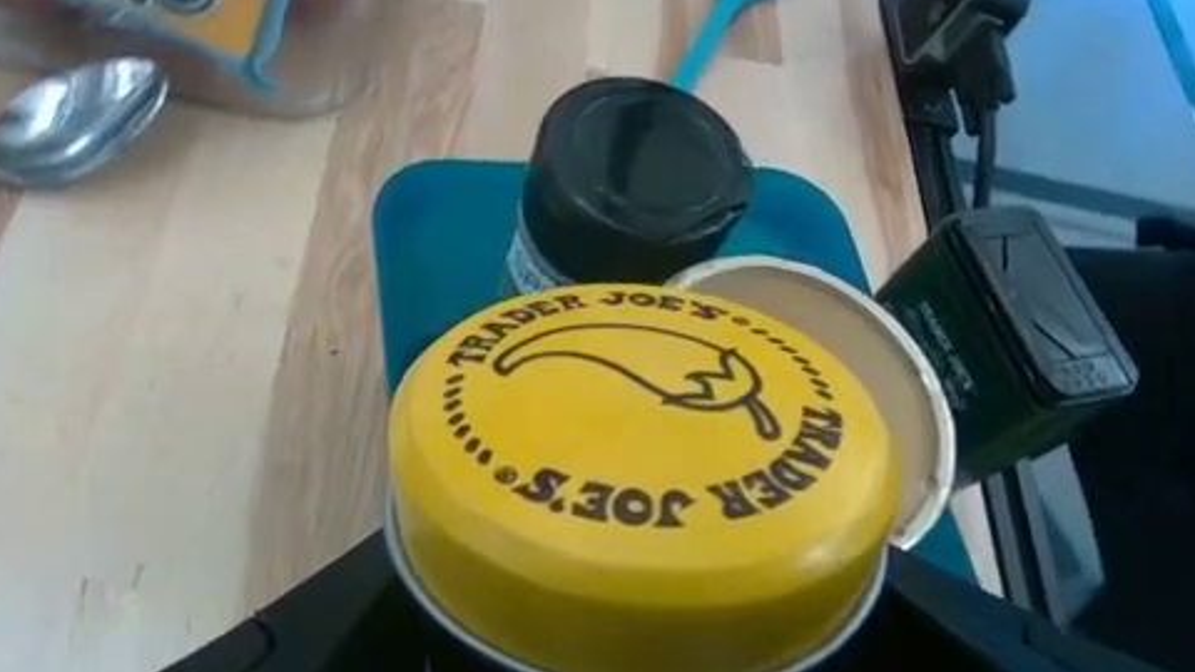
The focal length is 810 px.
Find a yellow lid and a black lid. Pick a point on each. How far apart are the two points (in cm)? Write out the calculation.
Yellow lid: at (638, 444), depth: about 6.9 cm
Black lid: at (638, 172), depth: about 15.8 cm
Offset across the image: about 5.1 cm
Depth offset = 15.8 - 6.9 = 8.9 cm
Straight-line distance = sqrt(offset across the image^2 + depth offset^2) = sqrt(5.1^2 + 8.9^2) = 10.3 cm
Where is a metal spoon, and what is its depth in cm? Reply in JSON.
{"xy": [80, 115], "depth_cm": 24.6}
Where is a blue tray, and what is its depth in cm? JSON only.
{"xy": [446, 202], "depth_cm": 21.4}
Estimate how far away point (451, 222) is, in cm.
21.7
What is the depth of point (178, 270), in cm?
24.8
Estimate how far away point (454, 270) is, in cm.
22.2
